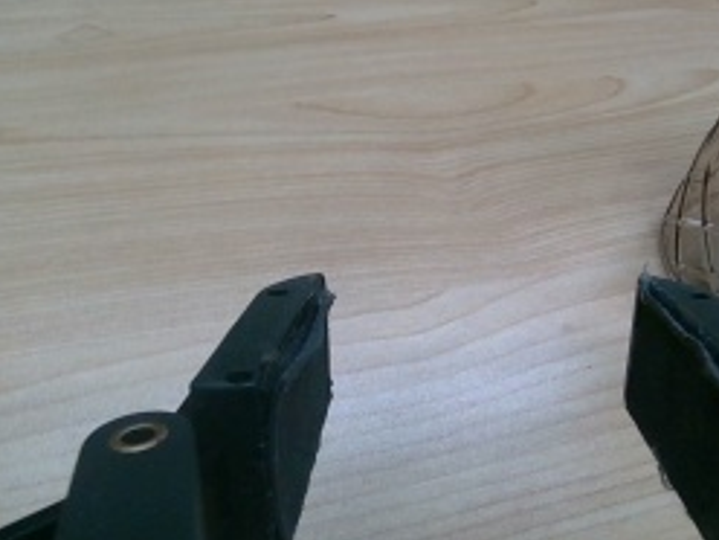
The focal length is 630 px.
how far away is point (27, 222) from the camera in this shot
Report lengths in cm.
=> 21.5 centimetres
how far between point (578, 367) and point (27, 222)
Report lengths in cm.
=> 18.1 centimetres
What depth does the camera see point (178, 30) at, in cm?
=> 27.6 centimetres
Looking at this photo, is point (578, 367) farther from the camera than point (552, 140)?
=> No
Distance of point (517, 297) from the lens, in cm?
=> 20.0 centimetres
